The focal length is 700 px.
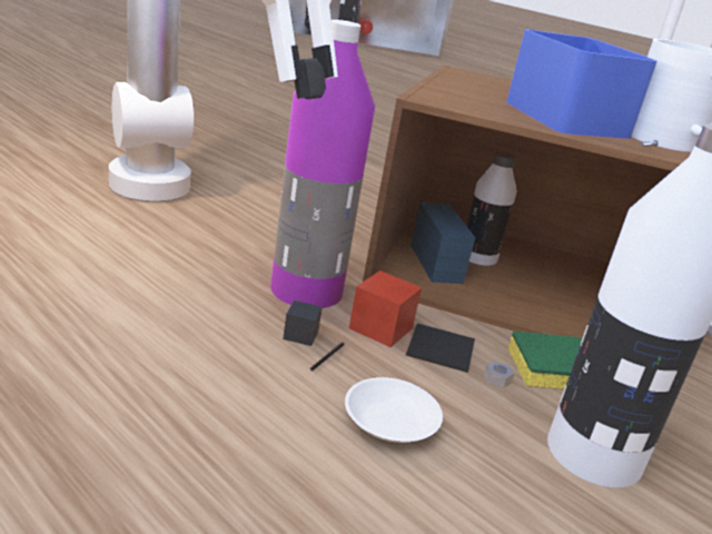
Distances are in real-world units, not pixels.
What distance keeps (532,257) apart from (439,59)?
5.597 feet

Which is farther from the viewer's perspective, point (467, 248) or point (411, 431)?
point (467, 248)

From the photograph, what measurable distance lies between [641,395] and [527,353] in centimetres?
18.4

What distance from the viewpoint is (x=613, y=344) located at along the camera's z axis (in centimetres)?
56.7

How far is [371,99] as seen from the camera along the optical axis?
729mm

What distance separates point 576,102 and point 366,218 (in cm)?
41.8

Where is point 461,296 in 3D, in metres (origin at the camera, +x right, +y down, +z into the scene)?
(0.132, 0.037, 0.874)

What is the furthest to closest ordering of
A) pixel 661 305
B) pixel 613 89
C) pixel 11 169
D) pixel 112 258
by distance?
pixel 11 169, pixel 112 258, pixel 613 89, pixel 661 305

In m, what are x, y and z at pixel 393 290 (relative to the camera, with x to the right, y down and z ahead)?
(0.041, 0.026, 0.760)

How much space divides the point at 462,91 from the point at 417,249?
8.70 inches

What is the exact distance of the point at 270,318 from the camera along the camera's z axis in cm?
77.2

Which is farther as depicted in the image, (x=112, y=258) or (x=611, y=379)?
(x=112, y=258)

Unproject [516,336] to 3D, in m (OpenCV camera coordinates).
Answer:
(0.179, 0.077, 0.774)

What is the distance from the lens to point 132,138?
37.86 inches

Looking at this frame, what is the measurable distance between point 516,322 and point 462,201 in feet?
0.975

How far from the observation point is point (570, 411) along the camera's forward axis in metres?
0.616

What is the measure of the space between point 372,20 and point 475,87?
2006mm

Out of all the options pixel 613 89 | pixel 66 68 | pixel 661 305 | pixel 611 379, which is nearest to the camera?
pixel 661 305

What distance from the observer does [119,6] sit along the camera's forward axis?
2478 mm

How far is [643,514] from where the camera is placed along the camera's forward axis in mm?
588

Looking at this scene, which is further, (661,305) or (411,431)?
(411,431)

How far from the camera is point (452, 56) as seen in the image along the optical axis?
105.22 inches

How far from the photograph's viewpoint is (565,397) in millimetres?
626
